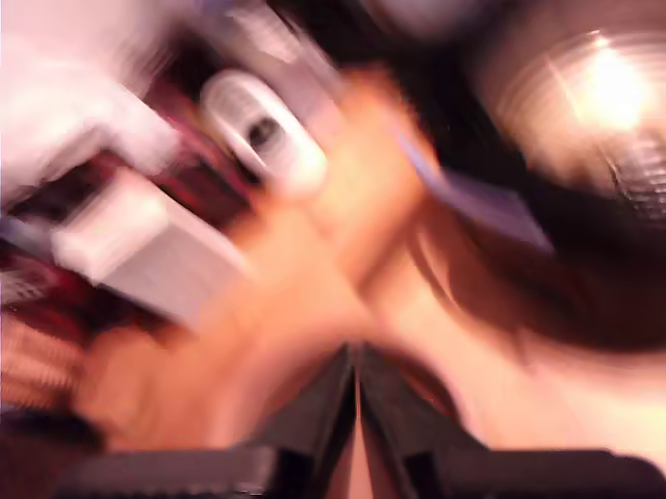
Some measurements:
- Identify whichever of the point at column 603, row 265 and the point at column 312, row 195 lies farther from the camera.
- The point at column 312, row 195.
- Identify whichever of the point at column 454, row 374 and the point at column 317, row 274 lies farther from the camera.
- The point at column 317, row 274.
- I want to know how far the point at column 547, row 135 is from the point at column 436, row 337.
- Around 19.3 cm.
